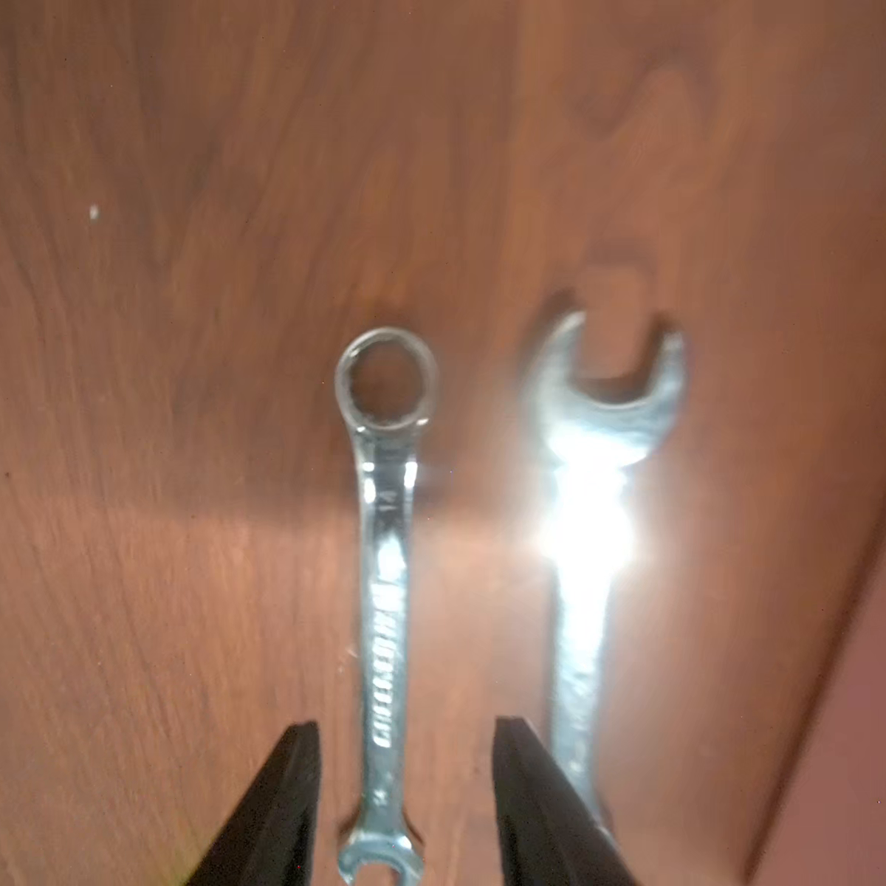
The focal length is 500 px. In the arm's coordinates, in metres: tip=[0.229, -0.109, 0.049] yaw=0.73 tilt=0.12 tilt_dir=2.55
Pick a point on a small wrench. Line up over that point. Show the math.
Small wrench: pixel (386, 582)
Spot straight below the gripper: (418, 590)
Offset right in the image ≈ -0.009 m
Offset up in the image ≈ 0.004 m
Image right, in the arm's axes = (cos(yaw), sin(yaw)) = (cos(0.73), sin(0.73)) = (0.745, 0.667)
Image up, in the arm's axes = (-sin(yaw), cos(yaw)) = (-0.667, 0.745)
Move = offset right * image right + offset up * image up = -0.009 * (0.745, 0.667) + 0.004 * (-0.667, 0.745) = (-0.009, -0.003) m
New position = tip + move = (0.229, -0.109) + (-0.009, -0.003) = (0.220, -0.112) m
Distance to move = sqrt((-0.009)^2 + (-0.003)^2) = 0.009 m
Already lined up (within 0.02 m)? 0.009 < 0.02, so yes
